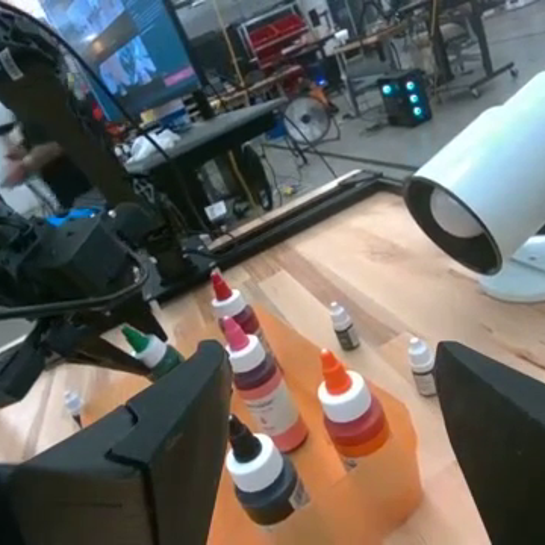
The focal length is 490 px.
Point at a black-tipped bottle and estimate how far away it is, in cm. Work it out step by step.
Location: (271, 492)
Edges: (234, 482), (281, 453)
Apparent size = √((281 - 234)² + (482 - 453)²) = 55 px
True size ≈ 2.8 cm
Depth = focal length × true size / apparent size = 490 × 2.8 / 55 = 24.9 cm
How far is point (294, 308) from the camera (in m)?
0.590
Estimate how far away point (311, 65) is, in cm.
422.1
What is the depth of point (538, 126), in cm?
38.0
